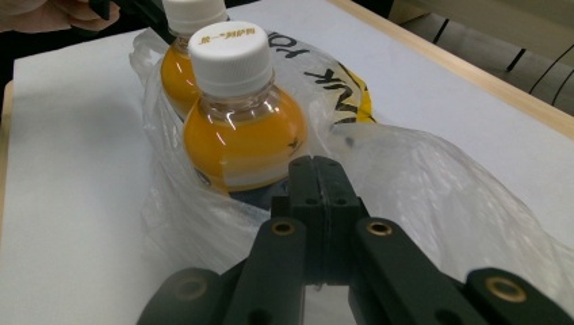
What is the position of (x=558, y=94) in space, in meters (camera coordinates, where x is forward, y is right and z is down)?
(1.308, 1.215, -0.304)

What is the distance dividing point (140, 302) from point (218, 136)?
0.15m

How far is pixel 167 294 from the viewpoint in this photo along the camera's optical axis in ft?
0.17

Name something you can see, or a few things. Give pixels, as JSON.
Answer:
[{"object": "crumpled bag", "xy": [433, 176]}]

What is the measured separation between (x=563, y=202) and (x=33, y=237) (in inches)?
17.48

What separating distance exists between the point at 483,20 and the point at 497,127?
131.2 cm

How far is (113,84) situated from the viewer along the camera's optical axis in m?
0.38

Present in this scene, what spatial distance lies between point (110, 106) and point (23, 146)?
94mm

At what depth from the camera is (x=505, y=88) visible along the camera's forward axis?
1.202 ft

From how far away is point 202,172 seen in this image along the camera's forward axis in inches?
4.52

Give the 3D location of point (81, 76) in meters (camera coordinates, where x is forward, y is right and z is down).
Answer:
(0.396, -0.278, -0.116)

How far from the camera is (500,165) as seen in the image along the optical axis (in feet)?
0.90

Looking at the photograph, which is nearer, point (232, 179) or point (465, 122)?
point (232, 179)

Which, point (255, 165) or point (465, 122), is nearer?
point (255, 165)

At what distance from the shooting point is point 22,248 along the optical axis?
0.771 feet

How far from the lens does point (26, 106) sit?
35.8 cm

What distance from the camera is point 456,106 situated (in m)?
0.33
